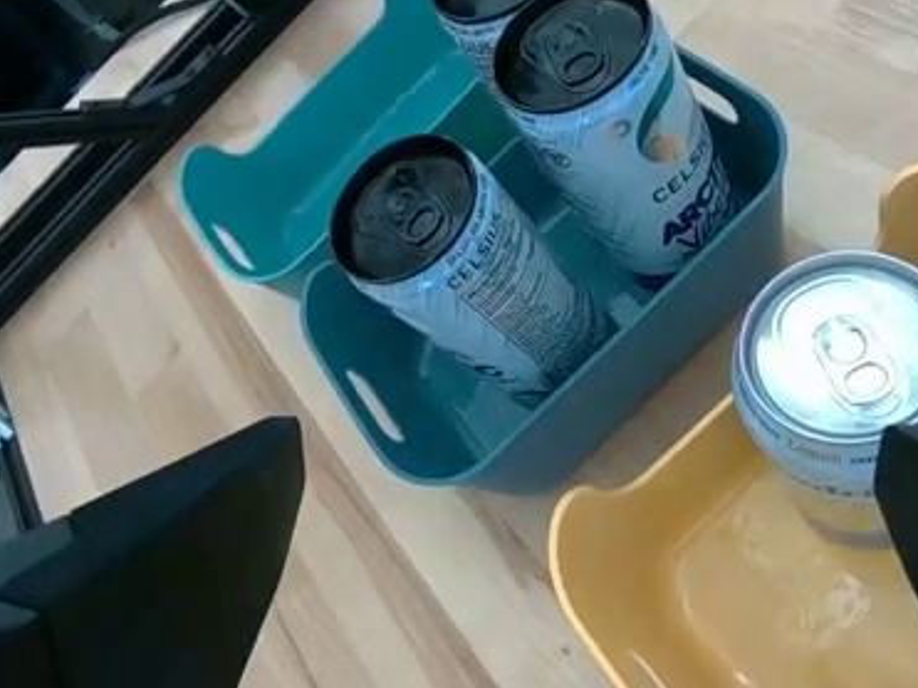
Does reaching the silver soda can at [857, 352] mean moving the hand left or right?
right
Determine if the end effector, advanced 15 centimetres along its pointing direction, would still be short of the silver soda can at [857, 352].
no
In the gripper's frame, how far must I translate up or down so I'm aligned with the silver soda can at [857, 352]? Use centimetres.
down: 2.9 centimetres
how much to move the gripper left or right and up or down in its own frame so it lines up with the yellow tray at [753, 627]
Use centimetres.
right: 7.8 centimetres, down: 16.3 centimetres
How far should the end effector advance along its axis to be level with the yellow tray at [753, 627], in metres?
0.144 metres
